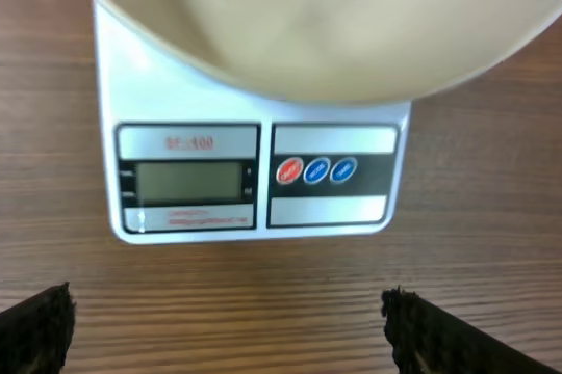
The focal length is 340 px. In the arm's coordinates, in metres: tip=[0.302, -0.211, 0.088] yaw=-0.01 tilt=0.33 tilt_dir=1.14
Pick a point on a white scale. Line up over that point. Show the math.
White scale: pixel (214, 178)
Spot straight below the gripper: (213, 229)
Gap right in the picture: about 0.001 m
Gap up in the picture: about 0.027 m
Picture right, in the arm's axes = (cos(yaw), sin(yaw)) = (cos(-0.01), sin(-0.01)) = (1.000, -0.010)
Picture up, in the arm's axes = (-sin(yaw), cos(yaw)) = (0.010, 1.000)
Move = gap right * picture right + gap up * picture up = 0.001 * (1.000, -0.010) + 0.027 * (0.010, 1.000) = (0.001, 0.027) m
New position = tip + move = (0.302, -0.211) + (0.001, 0.027) = (0.303, -0.184) m
Length of the move = sqrt(0.001^2 + 0.027^2) = 0.027 m
Already lined up (within 0.02 m)? 0.027 >= 0.02, so no
